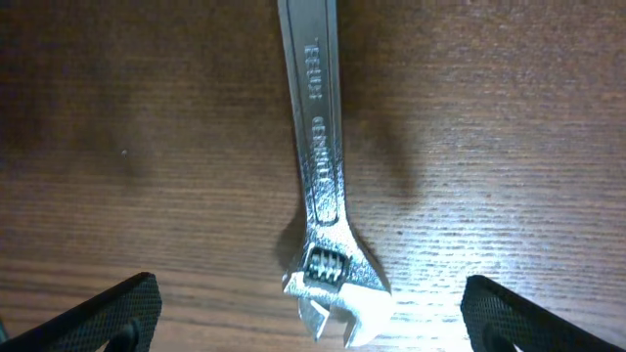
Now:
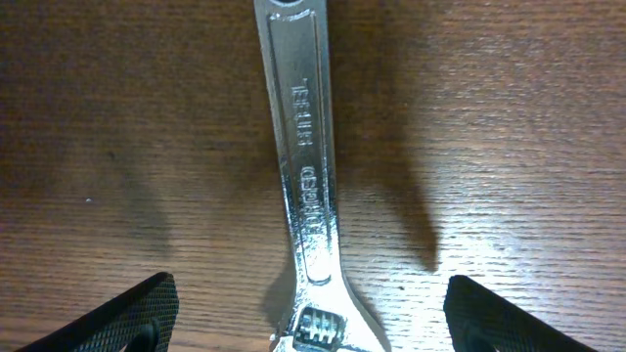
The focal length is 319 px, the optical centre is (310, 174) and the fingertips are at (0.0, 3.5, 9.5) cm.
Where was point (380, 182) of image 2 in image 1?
[381, 133]
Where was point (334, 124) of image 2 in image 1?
[340, 79]
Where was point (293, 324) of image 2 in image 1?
[304, 262]
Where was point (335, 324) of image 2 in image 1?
[341, 263]
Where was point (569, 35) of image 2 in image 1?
[546, 0]
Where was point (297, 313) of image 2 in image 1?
[307, 252]
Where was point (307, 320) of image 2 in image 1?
[316, 259]
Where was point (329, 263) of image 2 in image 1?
[336, 206]
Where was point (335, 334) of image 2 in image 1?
[340, 272]
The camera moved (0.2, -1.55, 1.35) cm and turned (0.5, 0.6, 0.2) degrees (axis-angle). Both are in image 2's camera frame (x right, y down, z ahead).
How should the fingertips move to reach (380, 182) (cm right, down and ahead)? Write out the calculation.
In image 1: (381, 133)
Lens distortion: small
Without the rotation = (381, 133) rotated by (-0.5, -0.6, -0.2) degrees = (377, 136)
Shift in y = 136 - 182 = -46 px
Pixels from centre = 136 - 174 = -38 px
Depth = (focal length × move down - pixels from centre × move ahead) / shift = (319 × (-1.55) - (-38) × 1.35) / (-46) = (-494.45 - (-51.3)) / (-46) = -443.15 / (-46) = 9.6 cm
Right of the camera = (x - centre x) × depth / focal length = (380 - 310) × 9.6 / 319 = 2.1 cm
Down from the camera = (y - centre y) × depth / focal length = (182 - 174) × 9.6 / 319 = 0.2 cm
From the fingertips = (right, down, depth) - fingertips = (2.1, 0.2, 9.6) - (0.0, 3.5, 9.5) = (2.1, -3.3, 0.1) cm
Between the fingers? no
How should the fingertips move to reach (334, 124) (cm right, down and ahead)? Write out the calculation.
In image 1: (340, 79)
Lens distortion: small
Without the rotation = (340, 79) rotated by (-0.5, -0.6, -0.2) degrees = (336, 82)
Shift in y = 82 - 124 = -42 px
Pixels from centre = 82 - 174 = -92 px
Depth = (focal length × move down - pixels from centre × move ahead) / shift = (319 × (-1.55) - (-92) × 1.35) / (-42) = (-494.45 - (-124.2)) / (-42) = -370.25 / (-42) = 8.8 cm
Right of the camera = (x - centre x) × depth / focal length = (334 - 310) × 8.8 / 319 = 0.7 cm
Down from the camera = (y - centre y) × depth / focal length = (124 - 174) × 8.8 / 319 = -1.4 cm
From the fingertips = (right, down, depth) - fingertips = (0.7, -1.4, 8.8) - (0.0, 3.5, 9.5) = (0.7, -4.9, -0.7) cm
Between the fingers? no
